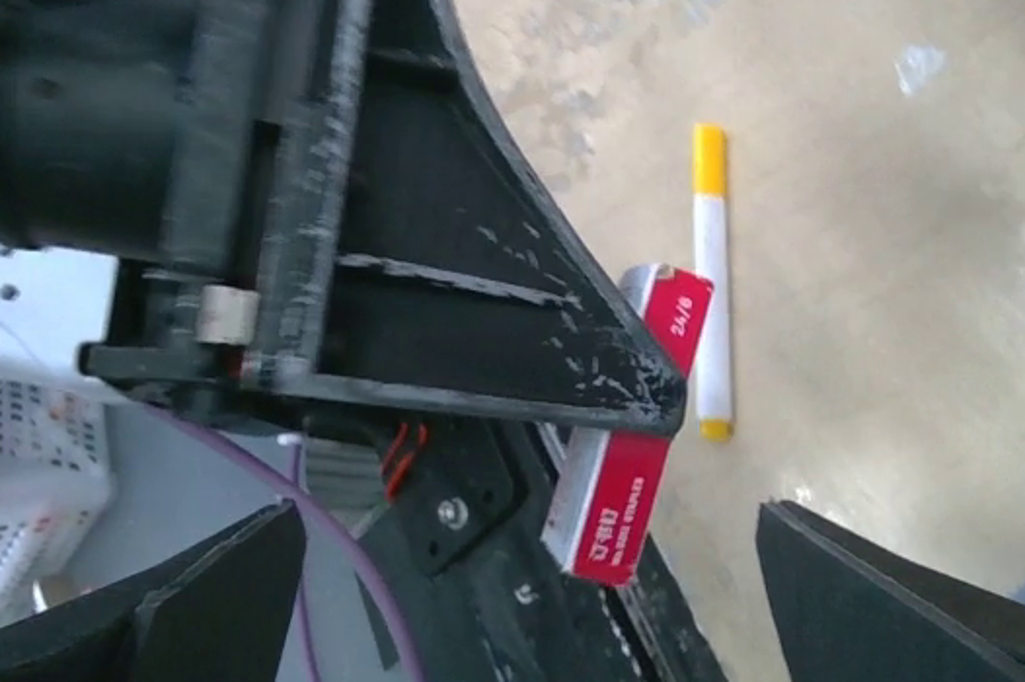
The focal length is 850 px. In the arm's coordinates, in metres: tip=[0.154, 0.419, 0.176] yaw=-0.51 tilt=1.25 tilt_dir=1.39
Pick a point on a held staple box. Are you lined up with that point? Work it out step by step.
Held staple box: pixel (634, 454)
Where the gripper would land if lowered vertically: (893, 569)
Error right in the image ~ -0.002 m
Error up in the image ~ 0.016 m
Image right, in the arm's axes = (cos(yaw), sin(yaw)) = (cos(-0.51), sin(-0.51)) = (0.873, -0.488)
Image up, in the arm's axes = (-sin(yaw), cos(yaw)) = (0.488, 0.873)
Move = error right * image right + error up * image up = -0.002 * (0.873, -0.488) + 0.016 * (0.488, 0.873) = (0.006, 0.015) m
Target = tip + move = (0.154, 0.419) + (0.006, 0.015) = (0.160, 0.434) m
Distance to move = sqrt(0.006**2 + 0.015**2) = 0.016 m
Lined up (within 0.02 m)? 0.016 < 0.02, so yes
